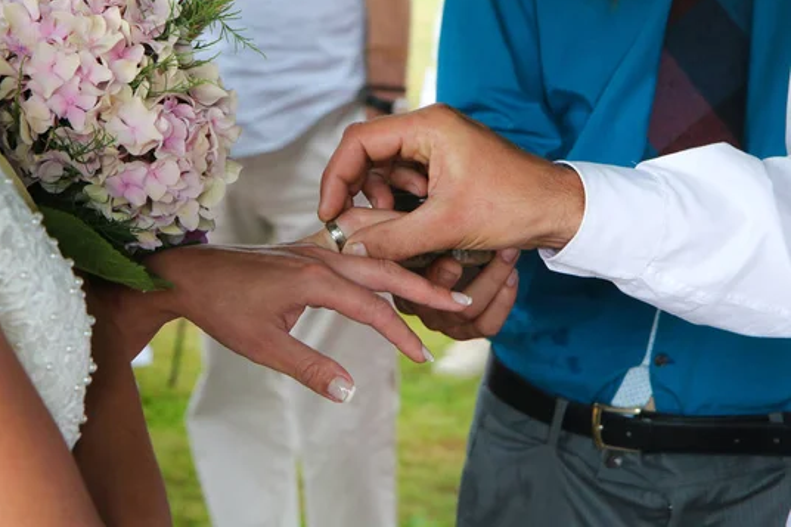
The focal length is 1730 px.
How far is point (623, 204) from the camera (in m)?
0.99
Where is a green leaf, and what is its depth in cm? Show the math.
Position in the image: (96, 253)
Endpoints: (39, 208), (166, 288)
Size in pixels = sqrt((166 - 39)^2 + (288 - 208)^2) = 150 px
Actual size: about 8.0 cm
Depth = focal length * actual size / size in pixels = 1730 * 8.0 / 150 = 92.3 cm
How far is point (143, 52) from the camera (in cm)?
92.2
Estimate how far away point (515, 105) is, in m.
1.14
